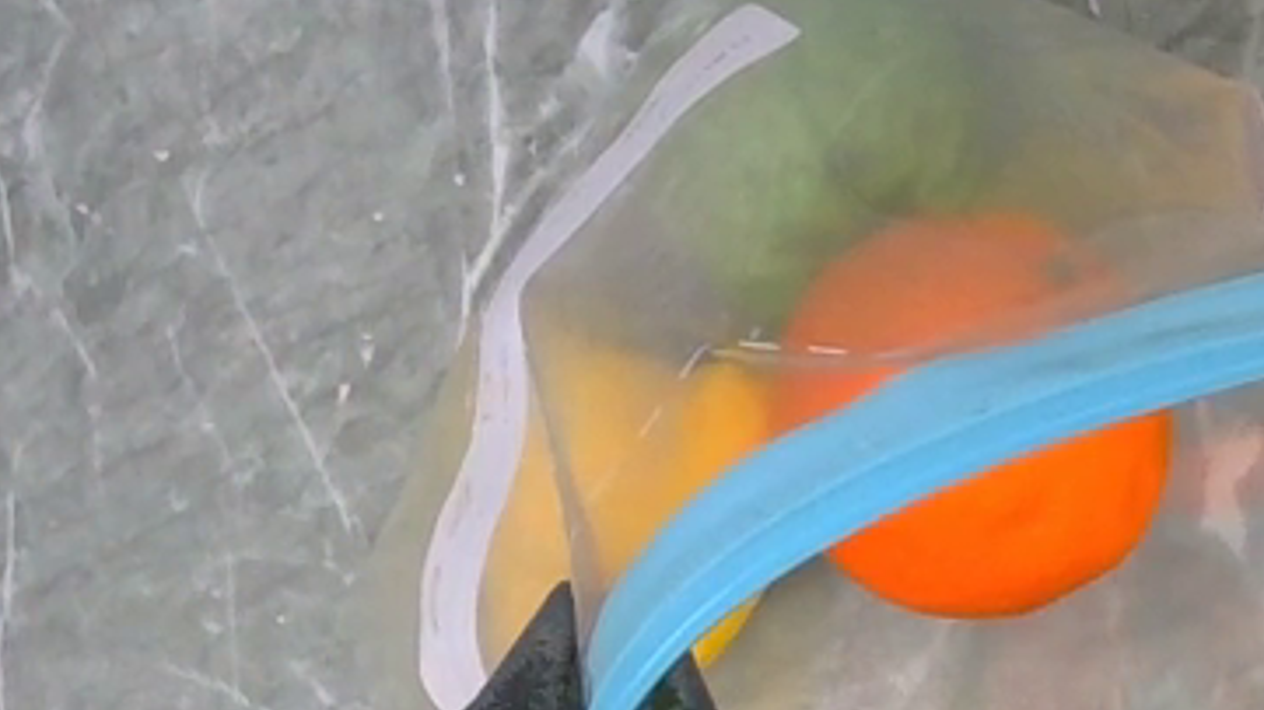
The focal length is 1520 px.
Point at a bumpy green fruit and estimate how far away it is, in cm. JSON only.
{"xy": [831, 141], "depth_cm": 35.5}
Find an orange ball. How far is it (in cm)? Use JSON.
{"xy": [996, 526], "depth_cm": 26.3}
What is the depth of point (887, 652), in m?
0.377
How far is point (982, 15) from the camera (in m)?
0.348
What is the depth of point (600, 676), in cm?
11.5
